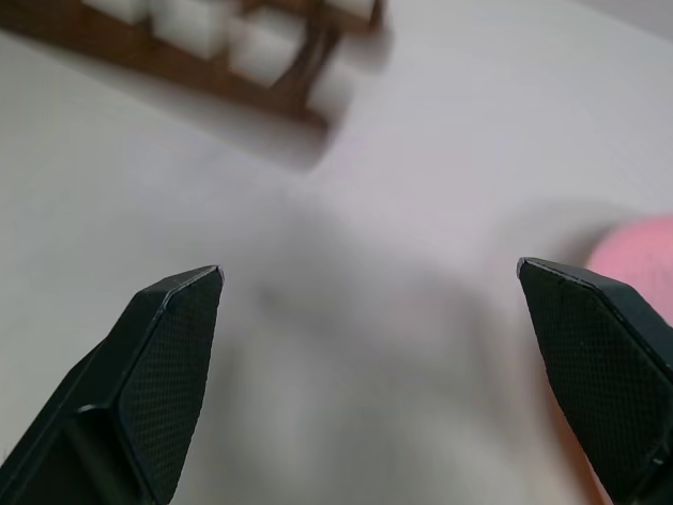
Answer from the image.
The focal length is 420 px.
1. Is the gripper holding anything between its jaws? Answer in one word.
No
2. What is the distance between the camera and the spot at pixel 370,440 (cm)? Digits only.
12
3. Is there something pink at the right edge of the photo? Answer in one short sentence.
Yes, a rounded pink object is partly visible at the right edge.
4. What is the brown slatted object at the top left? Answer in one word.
Rack
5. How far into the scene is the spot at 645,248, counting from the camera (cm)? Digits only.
19
